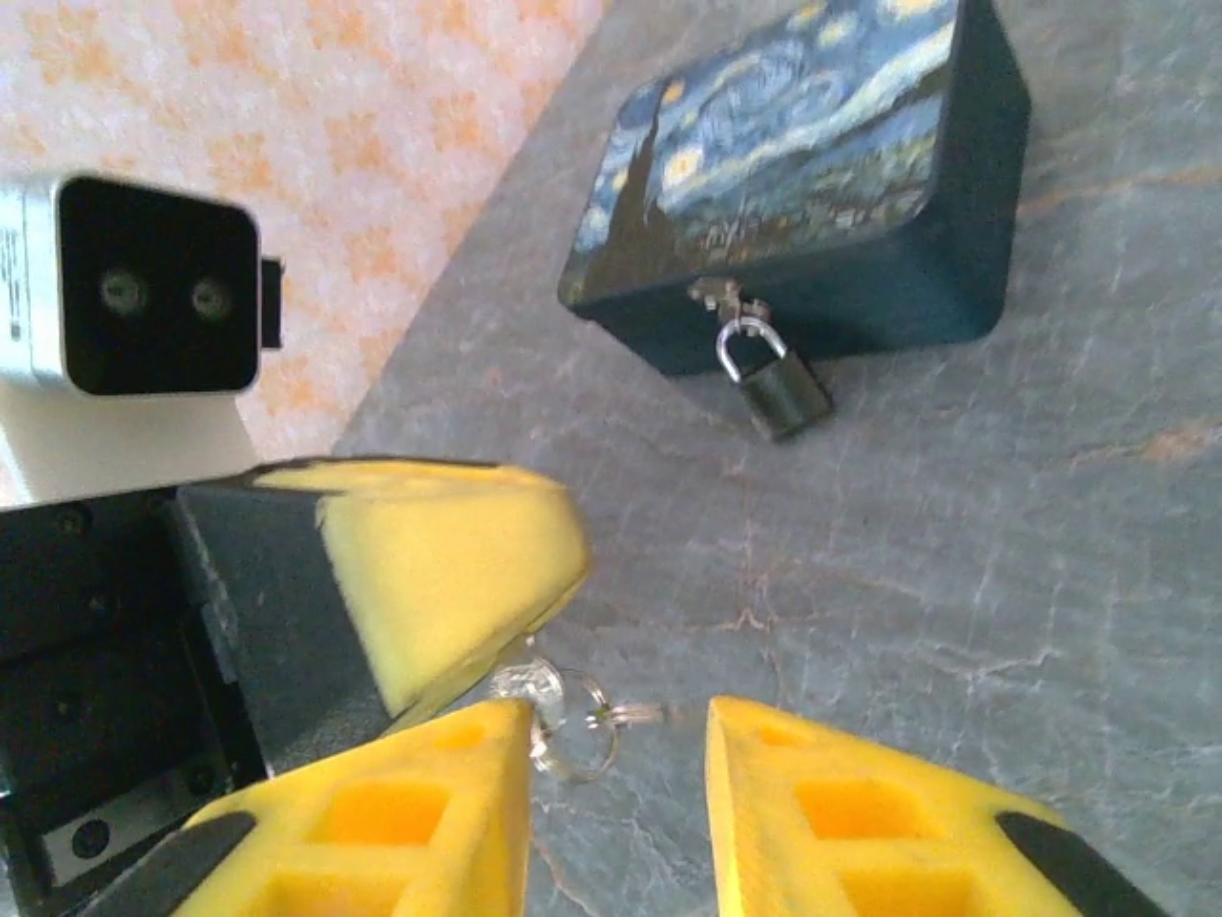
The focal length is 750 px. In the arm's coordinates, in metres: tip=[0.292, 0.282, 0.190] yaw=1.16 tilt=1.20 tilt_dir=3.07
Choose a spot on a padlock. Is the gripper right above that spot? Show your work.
Padlock: at (787, 400)
Spot straight below the gripper: (1035, 861)
Gap right in the picture ≈ -0.039 m
Gap up in the picture ≈ 0.168 m
Picture right, in the arm's axes = (cos(yaw), sin(yaw)) = (cos(1.16), sin(1.16)) = (0.399, 0.917)
Picture up, in the arm's axes = (-sin(yaw), cos(yaw)) = (-0.917, 0.399)
Move = gap right × picture right + gap up × picture up = -0.039 × (0.399, 0.917) + 0.168 × (-0.917, 0.399) = (-0.170, 0.031) m
Goal = tip + move = (0.292, 0.282) + (-0.170, 0.031) = (0.122, 0.313) m
Distance to move = √((-0.170)² + 0.031²) = 0.173 m
Lined up (within 0.02 m)? 0.173 ≥ 0.02, so no
